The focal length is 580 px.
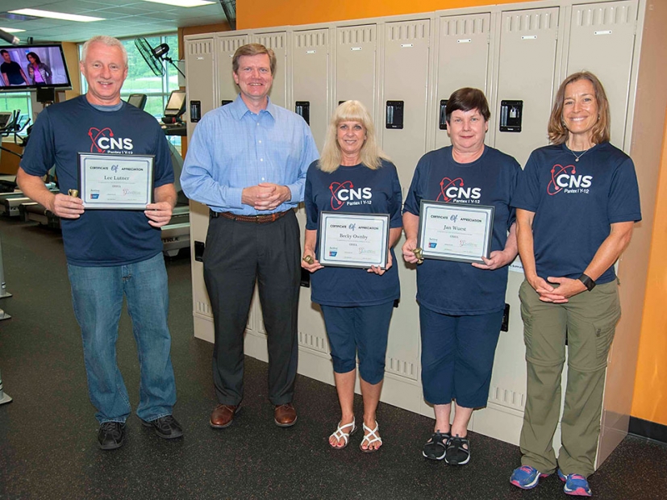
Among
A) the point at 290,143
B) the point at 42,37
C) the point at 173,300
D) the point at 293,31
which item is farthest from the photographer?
the point at 42,37

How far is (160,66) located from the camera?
11.4 meters

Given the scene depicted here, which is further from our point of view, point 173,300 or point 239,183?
point 173,300

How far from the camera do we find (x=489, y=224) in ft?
7.64

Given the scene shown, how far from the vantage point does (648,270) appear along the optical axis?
2.80 m

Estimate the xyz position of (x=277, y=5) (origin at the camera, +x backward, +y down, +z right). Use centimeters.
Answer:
(-420, -178, -41)

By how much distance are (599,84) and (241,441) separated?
224 cm

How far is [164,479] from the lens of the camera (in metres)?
2.51

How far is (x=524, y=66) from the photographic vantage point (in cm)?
259

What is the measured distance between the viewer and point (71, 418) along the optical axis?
304 cm

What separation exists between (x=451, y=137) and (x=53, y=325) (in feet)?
11.5

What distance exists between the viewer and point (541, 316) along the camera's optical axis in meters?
2.36

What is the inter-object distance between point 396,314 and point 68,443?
178 cm

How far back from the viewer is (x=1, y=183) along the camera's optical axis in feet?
34.5

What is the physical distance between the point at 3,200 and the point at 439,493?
8.95 metres

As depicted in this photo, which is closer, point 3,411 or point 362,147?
point 362,147

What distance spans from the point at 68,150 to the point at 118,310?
761 millimetres

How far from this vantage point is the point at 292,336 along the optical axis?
296cm

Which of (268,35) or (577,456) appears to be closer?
(577,456)

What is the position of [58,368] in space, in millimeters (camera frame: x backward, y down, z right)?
(-3670, 756, -1747)

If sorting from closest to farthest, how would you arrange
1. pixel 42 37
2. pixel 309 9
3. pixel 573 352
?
pixel 573 352
pixel 309 9
pixel 42 37

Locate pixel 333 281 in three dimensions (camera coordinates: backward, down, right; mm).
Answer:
(-2576, 142, 0)

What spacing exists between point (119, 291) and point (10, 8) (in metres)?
9.36
